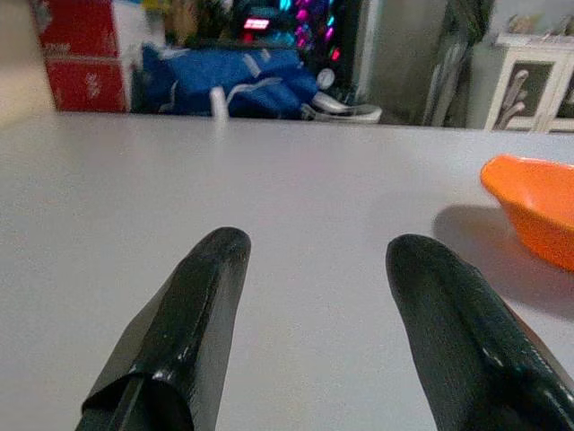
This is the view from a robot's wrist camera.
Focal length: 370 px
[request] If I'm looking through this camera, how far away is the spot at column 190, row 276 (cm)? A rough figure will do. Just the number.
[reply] 7
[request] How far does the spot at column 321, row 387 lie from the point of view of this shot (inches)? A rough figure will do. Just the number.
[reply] 8
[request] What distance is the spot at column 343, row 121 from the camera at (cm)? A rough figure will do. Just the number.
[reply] 86
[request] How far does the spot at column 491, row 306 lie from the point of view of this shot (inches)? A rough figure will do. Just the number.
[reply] 3
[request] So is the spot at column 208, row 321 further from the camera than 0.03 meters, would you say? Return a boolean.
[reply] true
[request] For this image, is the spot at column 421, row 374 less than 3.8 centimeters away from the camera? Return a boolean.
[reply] false
